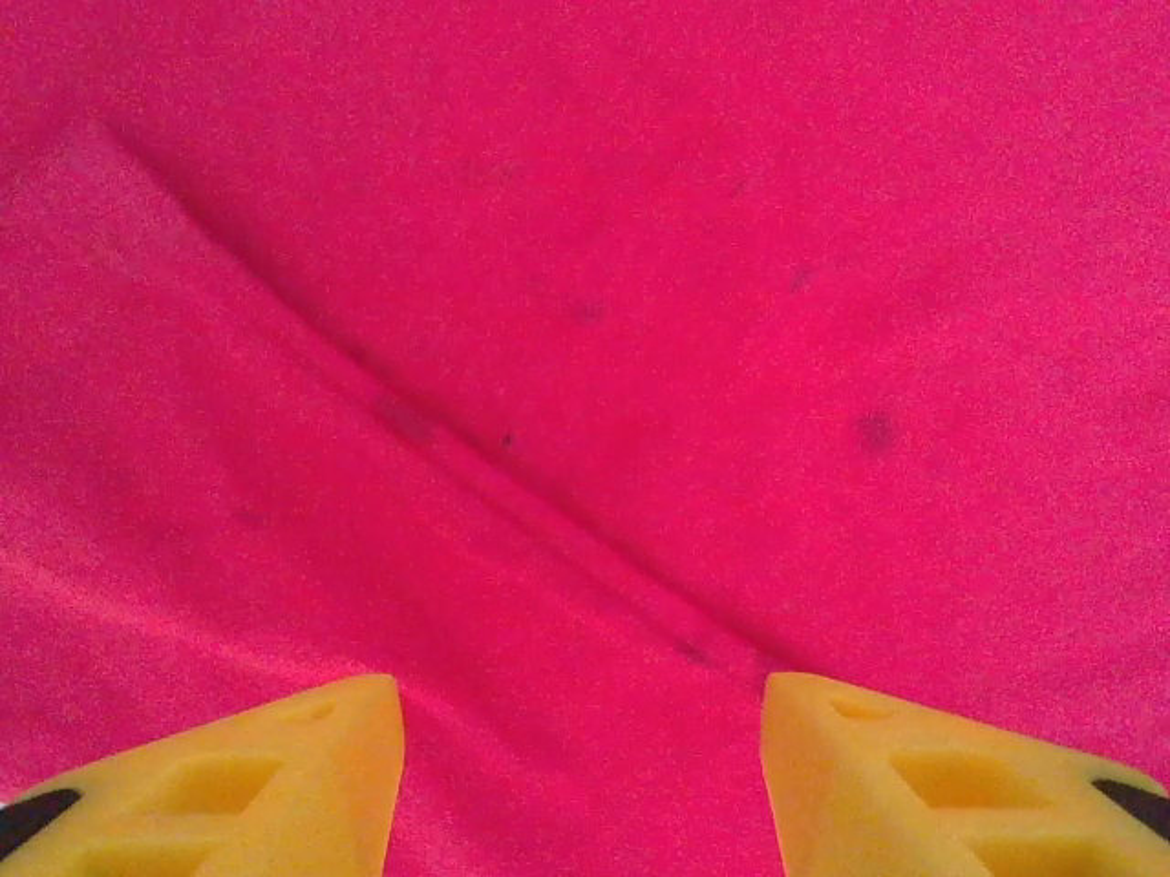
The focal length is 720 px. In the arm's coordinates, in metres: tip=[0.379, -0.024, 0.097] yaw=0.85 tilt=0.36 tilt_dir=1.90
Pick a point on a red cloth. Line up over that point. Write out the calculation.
Red cloth: pixel (578, 369)
Where the gripper would land: (518, 550)
Gap right in the image: about 0.015 m
Gap up in the image: about 0.041 m
Image right, in the arm's axes = (cos(yaw), sin(yaw)) = (cos(0.85), sin(0.85)) = (0.660, 0.751)
Image up, in the arm's axes = (-sin(yaw), cos(yaw)) = (-0.751, 0.660)
Move = gap right * image right + gap up * image up = 0.015 * (0.660, 0.751) + 0.041 * (-0.751, 0.660) = (-0.021, 0.038) m
New position = tip + move = (0.379, -0.024) + (-0.021, 0.038) = (0.358, 0.014) m
Distance to move = sqrt((-0.021)^2 + 0.038^2) = 0.043 m
Lined up to begin with (within 0.02 m)? 0.043 >= 0.02, so no
